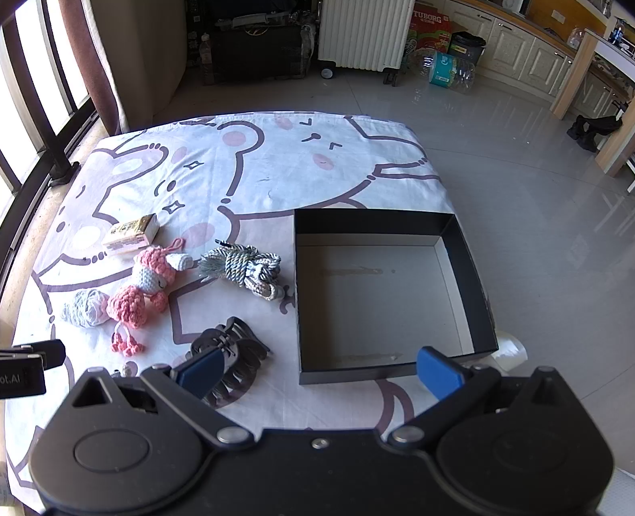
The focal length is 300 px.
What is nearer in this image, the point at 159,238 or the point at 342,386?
the point at 342,386

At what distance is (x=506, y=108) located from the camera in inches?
46.68

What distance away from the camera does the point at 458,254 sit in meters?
0.330

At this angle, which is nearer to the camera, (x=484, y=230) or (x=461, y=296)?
(x=461, y=296)

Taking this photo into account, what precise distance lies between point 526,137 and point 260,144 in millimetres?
1224

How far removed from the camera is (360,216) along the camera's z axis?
339 mm

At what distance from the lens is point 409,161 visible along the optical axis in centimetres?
50.6

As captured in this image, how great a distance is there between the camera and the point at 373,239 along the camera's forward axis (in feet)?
1.232

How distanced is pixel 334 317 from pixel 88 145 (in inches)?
33.38

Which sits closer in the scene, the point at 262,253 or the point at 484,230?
the point at 262,253

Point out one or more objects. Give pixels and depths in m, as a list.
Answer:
- open black box (472, 278): 0.299 m
- white radiator (364, 30): 0.905 m

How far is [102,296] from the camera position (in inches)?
11.52

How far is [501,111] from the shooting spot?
1.144m

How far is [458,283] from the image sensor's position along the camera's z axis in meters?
0.331

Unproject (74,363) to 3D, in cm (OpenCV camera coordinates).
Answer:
(-31.3, 12.8, 26.9)

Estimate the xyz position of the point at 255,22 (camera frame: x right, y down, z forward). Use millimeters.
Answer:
(-235, -895, 852)

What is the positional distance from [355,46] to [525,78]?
138.7 centimetres

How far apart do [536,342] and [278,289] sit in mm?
565
